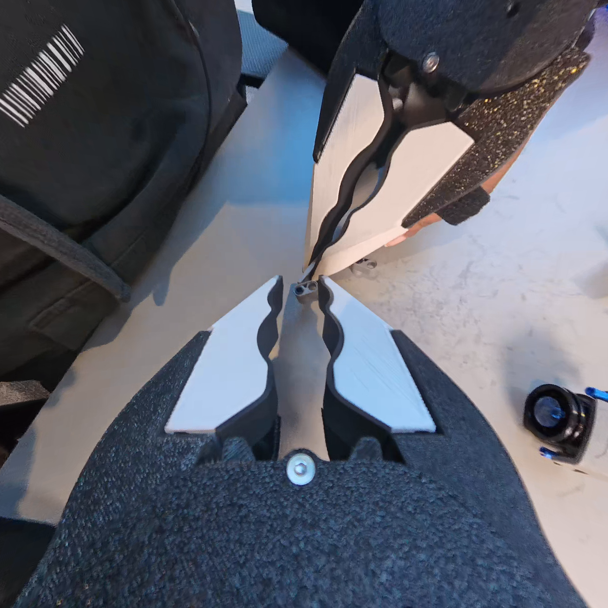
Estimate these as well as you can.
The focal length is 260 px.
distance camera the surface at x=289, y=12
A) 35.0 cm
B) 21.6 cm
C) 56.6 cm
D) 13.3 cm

B

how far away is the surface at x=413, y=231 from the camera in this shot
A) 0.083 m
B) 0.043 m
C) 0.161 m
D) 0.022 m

C

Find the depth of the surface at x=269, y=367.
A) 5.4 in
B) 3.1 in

B

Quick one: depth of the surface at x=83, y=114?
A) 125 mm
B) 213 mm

A

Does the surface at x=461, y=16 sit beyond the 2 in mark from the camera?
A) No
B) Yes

B

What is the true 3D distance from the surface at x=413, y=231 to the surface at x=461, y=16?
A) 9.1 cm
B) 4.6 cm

A

